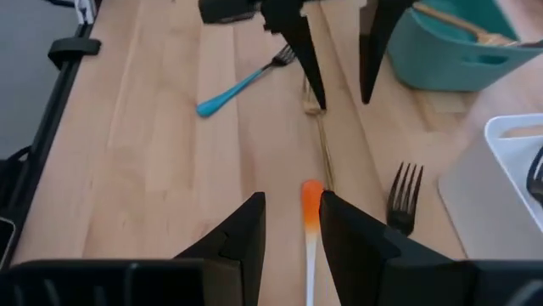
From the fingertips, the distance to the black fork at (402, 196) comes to 0.198 m.
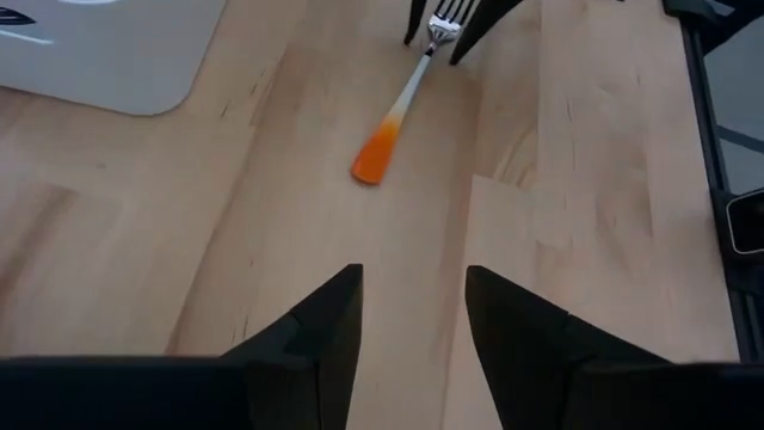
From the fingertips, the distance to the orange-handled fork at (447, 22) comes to 0.254 m.
